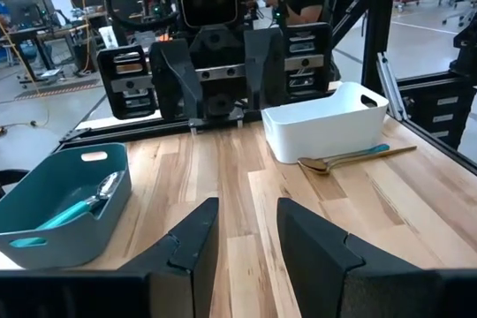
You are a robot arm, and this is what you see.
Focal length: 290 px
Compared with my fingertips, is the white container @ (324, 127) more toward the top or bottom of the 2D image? top
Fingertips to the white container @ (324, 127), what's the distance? 38.9 centimetres
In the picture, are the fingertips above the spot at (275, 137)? no
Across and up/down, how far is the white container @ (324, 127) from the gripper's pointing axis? 14.9 centimetres to the right and 5.1 centimetres down
